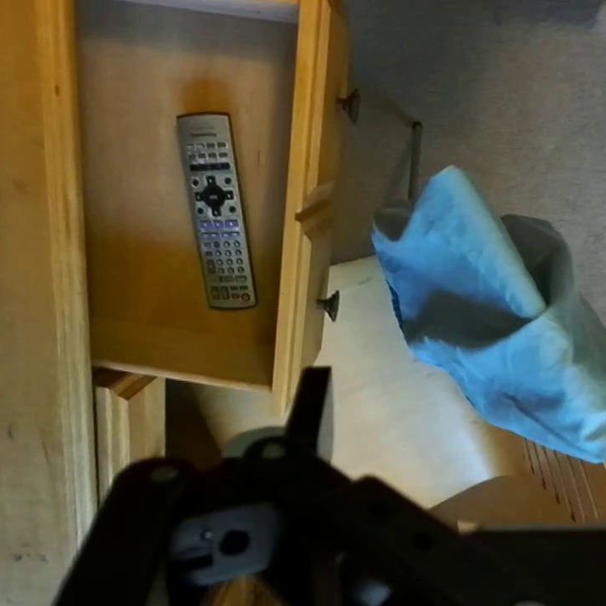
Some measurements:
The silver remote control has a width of 54 millimeters.
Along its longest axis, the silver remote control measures 200 millimeters.
